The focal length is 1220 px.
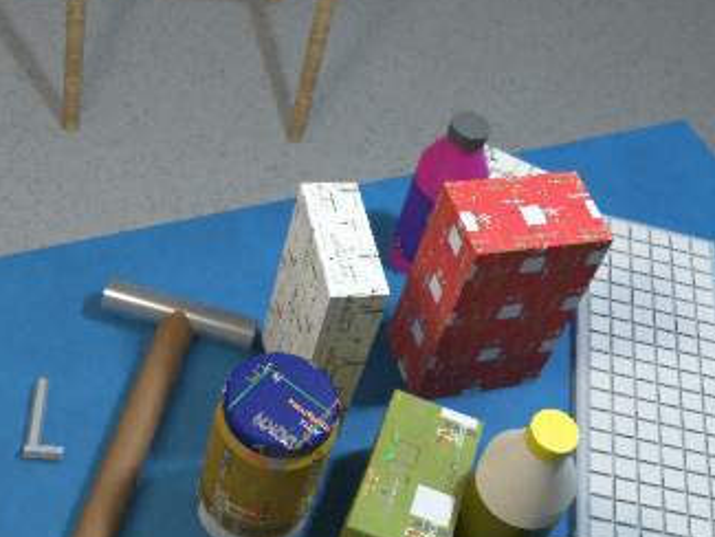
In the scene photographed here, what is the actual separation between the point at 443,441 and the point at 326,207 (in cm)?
17.1

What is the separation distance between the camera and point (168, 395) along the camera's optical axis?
2.789 ft

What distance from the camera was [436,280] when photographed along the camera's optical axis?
0.842 metres

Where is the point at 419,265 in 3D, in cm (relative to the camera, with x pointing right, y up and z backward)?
(4.4, 0.2, -86.8)

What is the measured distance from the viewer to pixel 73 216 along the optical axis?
1.943m

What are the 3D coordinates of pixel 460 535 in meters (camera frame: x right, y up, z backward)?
(0.067, -0.174, -0.791)

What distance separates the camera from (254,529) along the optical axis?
30.46 inches

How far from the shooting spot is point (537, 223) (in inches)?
31.81

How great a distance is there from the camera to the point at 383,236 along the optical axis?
3.313ft

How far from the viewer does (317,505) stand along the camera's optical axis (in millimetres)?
836

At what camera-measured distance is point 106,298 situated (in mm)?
884
